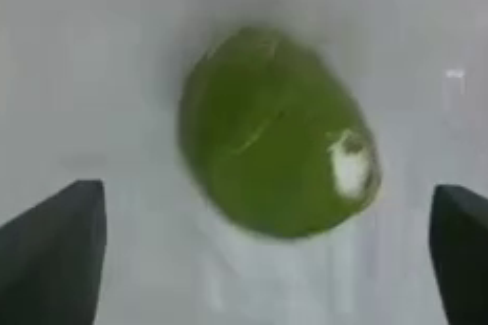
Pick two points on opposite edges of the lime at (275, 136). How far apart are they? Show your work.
Actual span ≈ 4.0 cm
Edges: (202, 189), (344, 88)
Span in pixels = √((344 - 202)² + (189 - 88)²) = 174 px
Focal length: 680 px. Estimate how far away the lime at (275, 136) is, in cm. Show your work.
Depth = focal length × actual span / span in pixels = 680 × 4.0 / 174 = 15.6 cm
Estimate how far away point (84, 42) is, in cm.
17.8
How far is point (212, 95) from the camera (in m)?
0.15
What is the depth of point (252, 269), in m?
0.21
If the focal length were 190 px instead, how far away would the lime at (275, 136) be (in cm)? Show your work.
Depth = focal length × actual span / span in pixels = 190 × 4.0 / 174 = 4.4 cm
